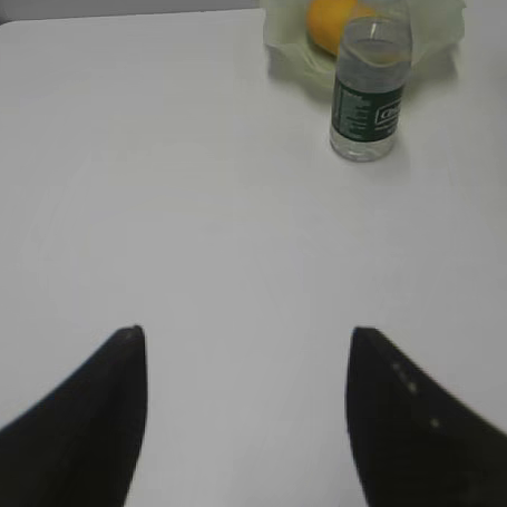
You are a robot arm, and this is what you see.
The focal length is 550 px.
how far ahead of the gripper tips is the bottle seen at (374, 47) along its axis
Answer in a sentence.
The fingertips would draw even with the bottle seen at (374, 47) after a forward move of 34.2 cm.
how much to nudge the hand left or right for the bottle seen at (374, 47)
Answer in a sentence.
The arm's lateral step to align the jaws with the bottle seen at (374, 47) is 10.4 cm right.
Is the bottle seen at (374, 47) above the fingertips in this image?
Yes.
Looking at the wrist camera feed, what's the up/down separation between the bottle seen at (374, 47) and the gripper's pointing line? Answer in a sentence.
In the gripper frame, the vertical correction needed to align with the bottle seen at (374, 47) is 4.5 cm up.
